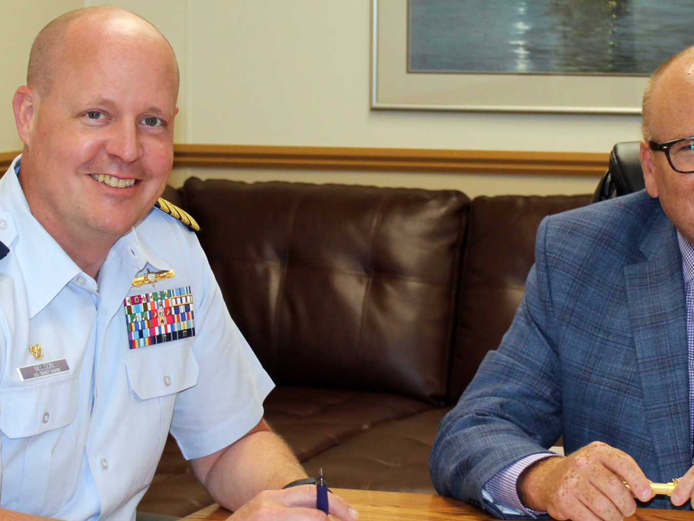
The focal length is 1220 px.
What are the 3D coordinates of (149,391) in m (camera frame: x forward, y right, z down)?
(1.67, -0.27, 0.18)

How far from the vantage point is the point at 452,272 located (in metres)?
3.63

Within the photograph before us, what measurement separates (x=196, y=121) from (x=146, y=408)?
274 centimetres

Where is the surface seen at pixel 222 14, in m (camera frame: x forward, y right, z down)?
(4.27, -0.44, -0.86)

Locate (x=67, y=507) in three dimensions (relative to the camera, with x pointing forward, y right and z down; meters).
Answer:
(1.61, -0.36, 0.32)

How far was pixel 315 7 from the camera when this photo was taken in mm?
4185

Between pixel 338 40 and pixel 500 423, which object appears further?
pixel 338 40

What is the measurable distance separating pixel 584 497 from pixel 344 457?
153 cm

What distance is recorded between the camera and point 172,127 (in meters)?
1.65

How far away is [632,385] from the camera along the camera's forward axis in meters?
1.85

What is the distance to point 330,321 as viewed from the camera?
361cm

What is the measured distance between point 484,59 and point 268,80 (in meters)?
0.76

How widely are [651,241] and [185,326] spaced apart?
757 millimetres

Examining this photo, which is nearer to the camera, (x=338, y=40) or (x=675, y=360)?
(x=675, y=360)

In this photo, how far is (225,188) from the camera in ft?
12.7

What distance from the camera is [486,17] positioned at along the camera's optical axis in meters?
4.07

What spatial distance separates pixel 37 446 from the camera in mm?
1535

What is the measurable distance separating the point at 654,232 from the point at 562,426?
0.35 metres

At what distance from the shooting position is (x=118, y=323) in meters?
1.65

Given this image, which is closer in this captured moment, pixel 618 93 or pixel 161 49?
pixel 161 49

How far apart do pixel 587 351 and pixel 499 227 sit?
1759 millimetres
